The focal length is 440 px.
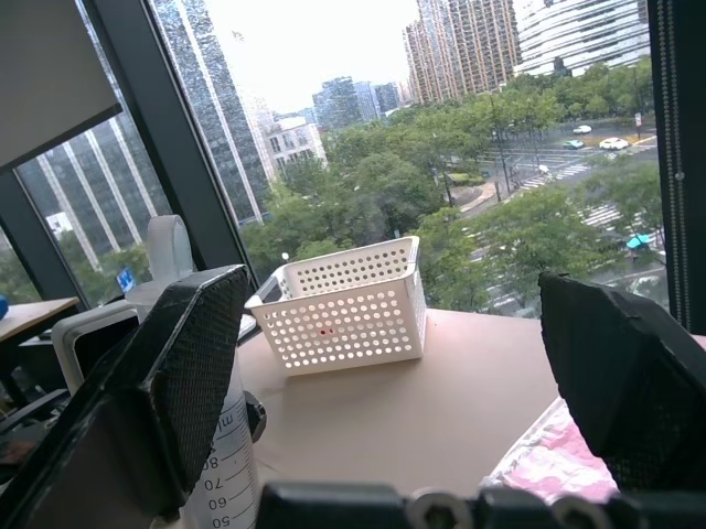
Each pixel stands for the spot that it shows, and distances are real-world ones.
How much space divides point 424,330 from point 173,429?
572mm

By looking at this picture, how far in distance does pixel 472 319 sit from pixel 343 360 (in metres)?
0.188

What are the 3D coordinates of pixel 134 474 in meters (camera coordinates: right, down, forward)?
(-0.029, 0.029, 0.062)

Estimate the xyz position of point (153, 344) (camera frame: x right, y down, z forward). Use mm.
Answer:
(-28, 11, 65)

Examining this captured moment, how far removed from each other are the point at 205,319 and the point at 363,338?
52.1 cm

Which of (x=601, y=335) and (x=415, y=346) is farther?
(x=415, y=346)

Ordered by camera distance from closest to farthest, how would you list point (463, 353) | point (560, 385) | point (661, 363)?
1. point (661, 363)
2. point (560, 385)
3. point (463, 353)

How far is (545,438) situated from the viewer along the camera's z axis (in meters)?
0.365

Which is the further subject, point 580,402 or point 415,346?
point 415,346

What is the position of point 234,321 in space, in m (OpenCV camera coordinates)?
(-0.023, 0.011, 0.092)

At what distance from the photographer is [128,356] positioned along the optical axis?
6.3cm

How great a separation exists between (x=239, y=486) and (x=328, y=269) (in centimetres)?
51.9

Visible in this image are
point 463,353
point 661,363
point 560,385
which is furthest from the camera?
point 463,353

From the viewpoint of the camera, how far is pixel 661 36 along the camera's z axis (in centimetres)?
51.8

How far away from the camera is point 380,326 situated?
575 millimetres

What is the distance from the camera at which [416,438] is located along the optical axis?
1.501ft

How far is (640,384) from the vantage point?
0.066m

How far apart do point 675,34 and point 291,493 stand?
2.153ft

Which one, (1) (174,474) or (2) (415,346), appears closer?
(1) (174,474)

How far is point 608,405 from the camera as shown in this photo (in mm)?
73

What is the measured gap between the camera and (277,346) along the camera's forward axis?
2.062 ft

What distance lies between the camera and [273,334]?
2.046 feet

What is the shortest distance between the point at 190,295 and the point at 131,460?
0.086ft
